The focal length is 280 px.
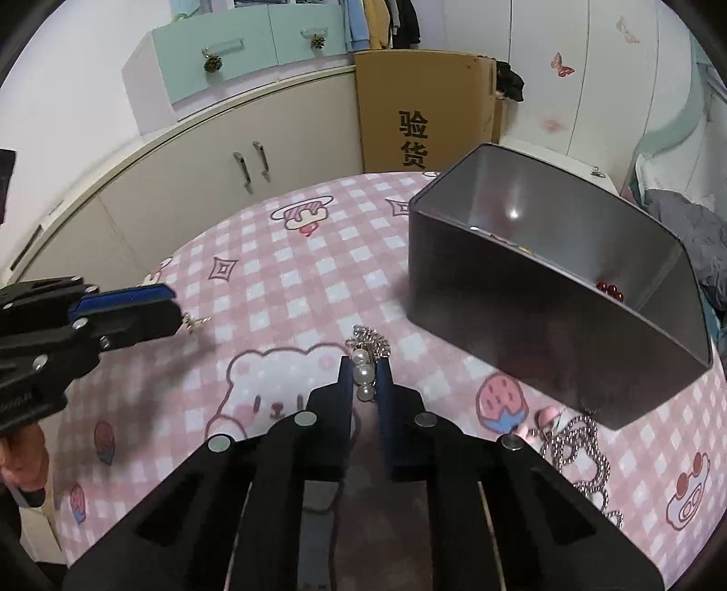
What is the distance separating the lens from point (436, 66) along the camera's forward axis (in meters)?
0.604

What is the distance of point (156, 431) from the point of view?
0.110 m

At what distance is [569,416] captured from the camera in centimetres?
9.9

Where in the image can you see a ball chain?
[578, 444]

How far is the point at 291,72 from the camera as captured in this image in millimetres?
687

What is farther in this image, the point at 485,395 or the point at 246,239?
the point at 246,239

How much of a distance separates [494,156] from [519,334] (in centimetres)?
10.5

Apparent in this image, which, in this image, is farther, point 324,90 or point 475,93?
point 324,90

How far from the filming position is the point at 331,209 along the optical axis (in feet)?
0.715

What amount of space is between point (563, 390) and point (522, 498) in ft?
0.251

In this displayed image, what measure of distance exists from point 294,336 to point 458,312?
0.276ft

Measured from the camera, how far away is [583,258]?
138 mm

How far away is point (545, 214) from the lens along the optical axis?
0.140 meters

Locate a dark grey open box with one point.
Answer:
(545, 255)

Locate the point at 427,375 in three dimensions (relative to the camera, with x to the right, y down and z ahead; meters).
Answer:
(0.030, 0.037, 0.126)

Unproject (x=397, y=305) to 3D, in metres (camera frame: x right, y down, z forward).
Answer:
(0.019, 0.005, 0.153)

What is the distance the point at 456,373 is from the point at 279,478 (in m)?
0.095

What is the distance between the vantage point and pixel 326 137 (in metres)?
0.831

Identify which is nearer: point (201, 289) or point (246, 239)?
point (201, 289)
